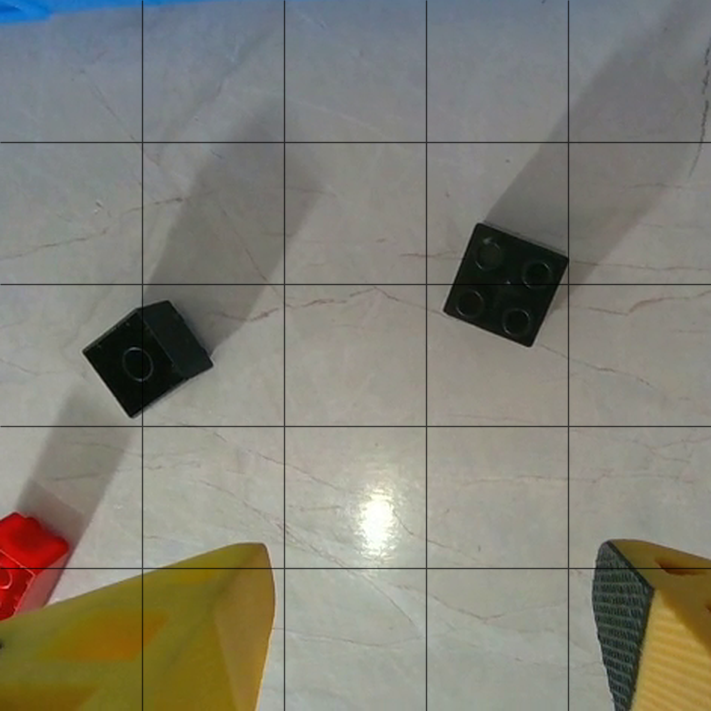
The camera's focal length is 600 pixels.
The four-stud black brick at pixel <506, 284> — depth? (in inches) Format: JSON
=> {"estimate_in": 7.4}
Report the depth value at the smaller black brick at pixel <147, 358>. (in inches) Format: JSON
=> {"estimate_in": 8.6}
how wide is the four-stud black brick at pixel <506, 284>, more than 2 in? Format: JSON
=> {"estimate": false}
